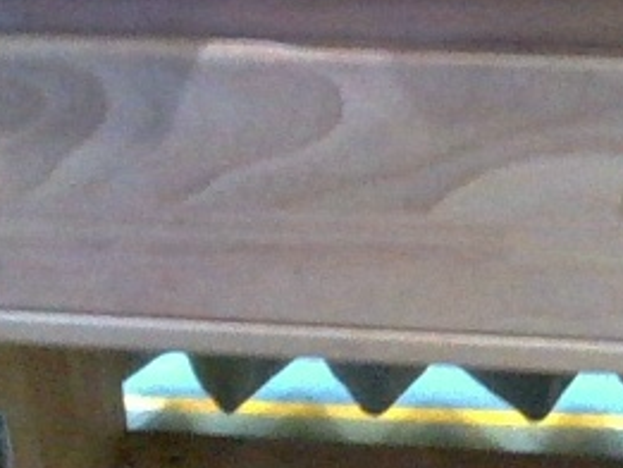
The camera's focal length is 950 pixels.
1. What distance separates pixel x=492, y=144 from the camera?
Close to 0.387 metres.
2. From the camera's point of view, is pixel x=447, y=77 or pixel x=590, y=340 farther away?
Pixel x=590, y=340 is farther.
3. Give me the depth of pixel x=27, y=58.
0.385 metres from the camera.
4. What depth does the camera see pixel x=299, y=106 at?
It's roughly 0.385 metres from the lens.
